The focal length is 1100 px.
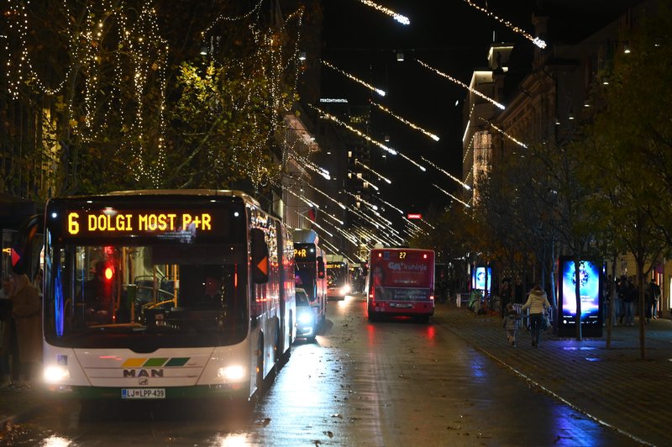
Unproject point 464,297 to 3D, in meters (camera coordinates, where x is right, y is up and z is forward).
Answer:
(7.94, -4.61, 68.38)

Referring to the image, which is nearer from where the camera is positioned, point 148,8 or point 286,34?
point 148,8

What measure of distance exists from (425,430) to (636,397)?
5.50 m

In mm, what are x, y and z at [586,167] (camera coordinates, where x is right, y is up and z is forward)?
(5818, 1296, 25594)

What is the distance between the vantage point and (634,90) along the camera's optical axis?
819 inches

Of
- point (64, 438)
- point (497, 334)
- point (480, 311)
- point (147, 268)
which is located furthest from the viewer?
point (480, 311)

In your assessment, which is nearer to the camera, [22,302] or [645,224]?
[22,302]

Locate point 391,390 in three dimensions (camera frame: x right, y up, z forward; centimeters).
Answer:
(92, -273, 1808)

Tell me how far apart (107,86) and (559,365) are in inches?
665

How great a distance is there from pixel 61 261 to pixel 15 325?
3.67m

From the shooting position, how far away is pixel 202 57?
2753cm

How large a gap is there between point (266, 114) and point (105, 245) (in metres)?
15.1

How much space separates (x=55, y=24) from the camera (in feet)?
73.7

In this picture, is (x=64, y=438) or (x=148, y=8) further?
(x=148, y=8)

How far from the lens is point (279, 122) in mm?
31359

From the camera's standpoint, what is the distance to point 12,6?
22000 millimetres

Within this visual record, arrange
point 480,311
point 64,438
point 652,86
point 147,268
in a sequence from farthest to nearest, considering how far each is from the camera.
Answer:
point 480,311 > point 652,86 > point 147,268 > point 64,438

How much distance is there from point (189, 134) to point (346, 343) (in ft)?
26.7

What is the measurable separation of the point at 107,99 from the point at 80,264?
11405mm

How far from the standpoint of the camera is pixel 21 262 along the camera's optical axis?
13.5 m

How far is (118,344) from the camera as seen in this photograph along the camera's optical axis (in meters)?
13.9

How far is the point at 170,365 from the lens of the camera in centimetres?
1390

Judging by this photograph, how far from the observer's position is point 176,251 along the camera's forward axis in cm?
1466
